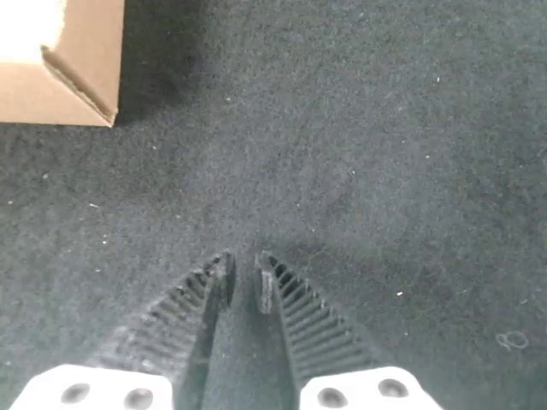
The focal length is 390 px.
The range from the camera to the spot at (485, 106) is 151 millimetres.
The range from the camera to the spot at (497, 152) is 150 millimetres.
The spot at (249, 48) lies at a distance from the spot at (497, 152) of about 103 millimetres.
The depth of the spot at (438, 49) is 152 millimetres.
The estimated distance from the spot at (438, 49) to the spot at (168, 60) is 104 millimetres.
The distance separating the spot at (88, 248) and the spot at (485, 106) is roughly 155 millimetres.
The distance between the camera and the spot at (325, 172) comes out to 139 millimetres.
